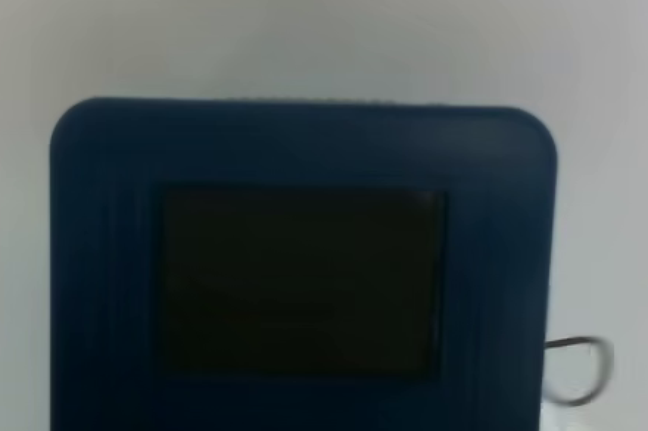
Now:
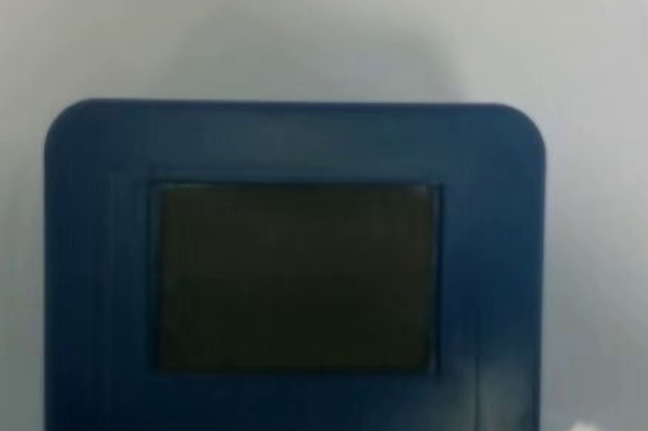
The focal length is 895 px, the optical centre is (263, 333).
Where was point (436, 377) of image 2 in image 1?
moved
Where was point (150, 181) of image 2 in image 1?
moved
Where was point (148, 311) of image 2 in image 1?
moved
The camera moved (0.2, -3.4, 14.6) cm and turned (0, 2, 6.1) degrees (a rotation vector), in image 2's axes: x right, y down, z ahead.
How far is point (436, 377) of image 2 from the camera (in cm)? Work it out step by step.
Match in image 1: it moved, so can't triangulate
Estimated depth: about 9.8 cm
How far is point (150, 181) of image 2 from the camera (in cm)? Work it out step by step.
Match in image 1: it moved, so can't triangulate
Estimated depth: about 9.6 cm
